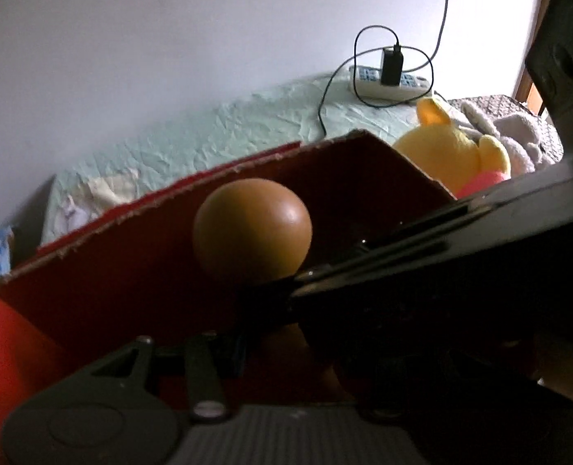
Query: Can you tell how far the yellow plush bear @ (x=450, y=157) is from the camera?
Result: approx. 22.2 cm
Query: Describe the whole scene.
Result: A dark gripper reaches in from the right and bottom of the view, close to a round orange-brown object in front of a dark reddish box-like container. Behind it is a pale green patterned surface against a light wall, with a white power strip and black cables. Yellow and grey soft toys sit off to the right.
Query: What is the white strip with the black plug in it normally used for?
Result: Powering several electrical devices
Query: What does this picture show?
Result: It shows a close-up of a black gripper by a round orange-brown object and a dark red container, with soft toys and a power strip in the background.
